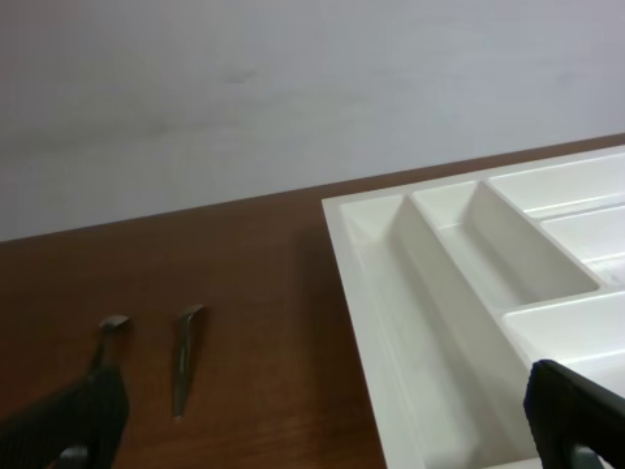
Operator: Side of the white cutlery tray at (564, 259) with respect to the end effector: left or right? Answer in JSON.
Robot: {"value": "right"}
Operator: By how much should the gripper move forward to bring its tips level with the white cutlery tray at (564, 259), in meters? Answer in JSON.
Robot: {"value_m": 0.207}
